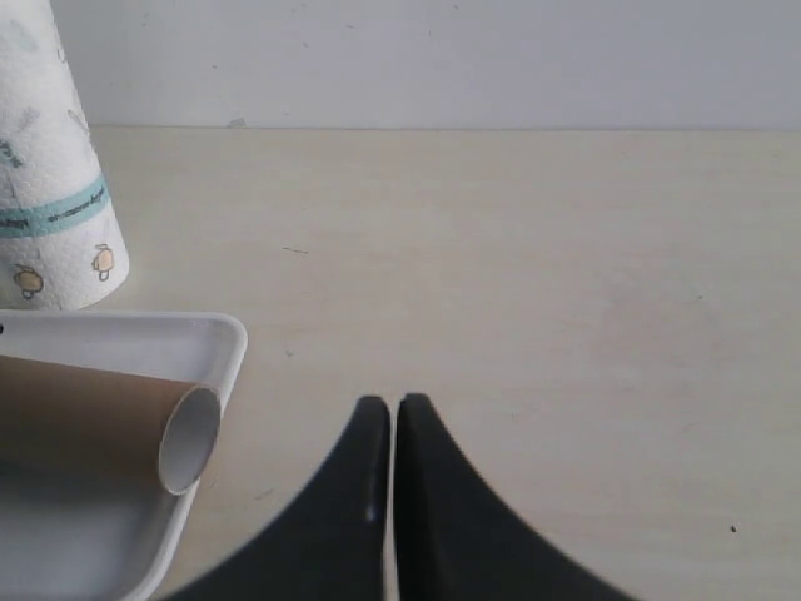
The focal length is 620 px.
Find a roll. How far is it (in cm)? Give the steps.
Position in the image: (63, 247)
Opposite edges: (64, 53), (64, 308)
Apparent size = 308 - 53 = 255 px
True size: about 16.2 cm
Distance = focal length * true size / apparent size = 620 * 16.2 / 255 = 39.4 cm
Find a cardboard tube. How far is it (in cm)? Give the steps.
Position in the image: (140, 428)
Opposite edges: (98, 474), (112, 372)
Apparent size = sqrt((112 - 98)^2 + (474 - 372)^2) = 103 px
True size: about 4.5 cm
Distance = focal length * true size / apparent size = 620 * 4.5 / 103 = 27.1 cm
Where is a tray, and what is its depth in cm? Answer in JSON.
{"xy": [79, 539], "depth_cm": 28.6}
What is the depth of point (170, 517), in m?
0.292
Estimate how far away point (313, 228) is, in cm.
50.3
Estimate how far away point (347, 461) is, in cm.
9.0
